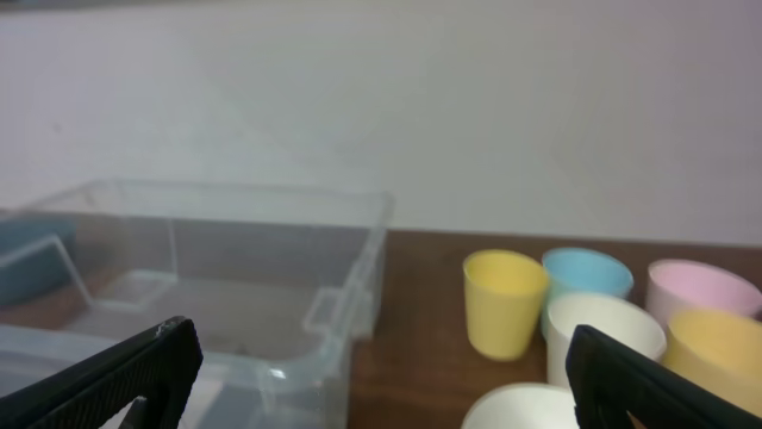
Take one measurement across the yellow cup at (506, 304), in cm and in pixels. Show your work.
Real span ≈ 10.3 cm
Opposite edges: (506, 250), (506, 360)
Span in pixels = 360 − 250 = 110 px
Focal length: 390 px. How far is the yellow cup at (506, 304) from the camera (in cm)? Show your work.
Depth = focal length × real span ÷ span in pixels = 390 × 10.3 ÷ 110 = 36.5 cm
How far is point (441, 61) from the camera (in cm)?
51.6
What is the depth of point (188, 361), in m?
0.09
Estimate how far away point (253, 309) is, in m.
0.43
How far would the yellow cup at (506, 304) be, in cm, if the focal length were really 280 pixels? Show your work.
Depth = focal length × real span ÷ span in pixels = 280 × 10.3 ÷ 110 = 26.2 cm
